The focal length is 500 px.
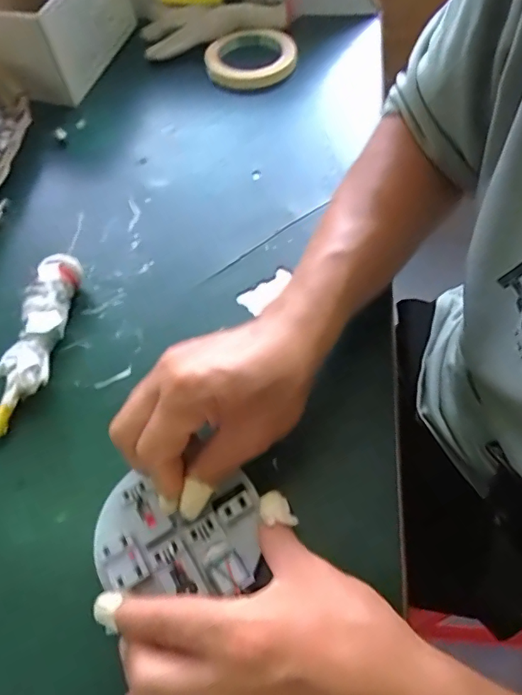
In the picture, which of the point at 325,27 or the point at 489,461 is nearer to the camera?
the point at 489,461

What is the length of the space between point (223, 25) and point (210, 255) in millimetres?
361

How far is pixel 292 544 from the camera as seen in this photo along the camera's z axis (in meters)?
0.284

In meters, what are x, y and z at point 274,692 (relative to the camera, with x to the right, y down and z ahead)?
(0.006, 0.159, 0.221)

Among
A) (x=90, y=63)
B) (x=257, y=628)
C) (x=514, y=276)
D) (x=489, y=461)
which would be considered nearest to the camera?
(x=257, y=628)

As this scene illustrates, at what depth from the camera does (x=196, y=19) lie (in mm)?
633

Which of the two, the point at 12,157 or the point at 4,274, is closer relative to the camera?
the point at 4,274

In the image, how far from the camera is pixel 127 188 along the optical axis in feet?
1.666

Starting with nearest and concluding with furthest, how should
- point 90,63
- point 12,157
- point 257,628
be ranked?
1. point 257,628
2. point 12,157
3. point 90,63

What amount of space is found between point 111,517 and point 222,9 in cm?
61.1

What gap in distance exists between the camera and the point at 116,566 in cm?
28.8

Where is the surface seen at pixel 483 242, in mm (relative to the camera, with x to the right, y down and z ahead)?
(139, -65, 308)

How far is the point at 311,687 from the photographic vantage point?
22.1cm

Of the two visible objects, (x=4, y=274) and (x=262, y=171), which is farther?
(x=262, y=171)

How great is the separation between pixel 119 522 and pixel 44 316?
170mm

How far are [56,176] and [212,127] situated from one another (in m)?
0.175

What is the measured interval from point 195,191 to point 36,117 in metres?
0.206

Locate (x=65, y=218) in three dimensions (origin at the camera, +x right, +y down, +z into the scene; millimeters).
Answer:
(-185, -122, 486)

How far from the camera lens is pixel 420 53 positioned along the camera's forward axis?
354mm

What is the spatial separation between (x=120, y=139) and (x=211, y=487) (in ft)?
1.374

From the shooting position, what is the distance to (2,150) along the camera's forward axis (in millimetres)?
514

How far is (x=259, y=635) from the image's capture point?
226mm

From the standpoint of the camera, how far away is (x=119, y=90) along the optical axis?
2.004 feet
